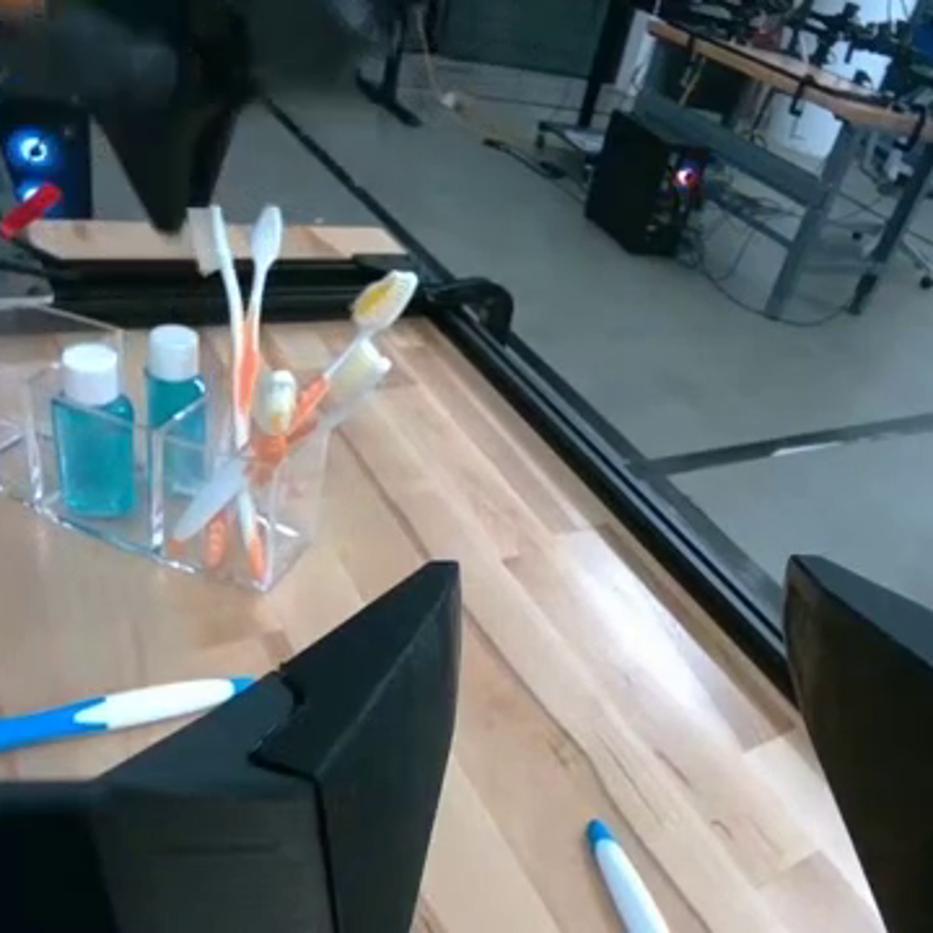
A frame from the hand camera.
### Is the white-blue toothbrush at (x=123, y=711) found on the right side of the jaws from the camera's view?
no

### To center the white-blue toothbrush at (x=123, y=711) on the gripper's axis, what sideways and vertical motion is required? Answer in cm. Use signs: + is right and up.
(-18.7, -16.0)

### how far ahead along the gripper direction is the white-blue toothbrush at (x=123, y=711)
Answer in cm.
18.6

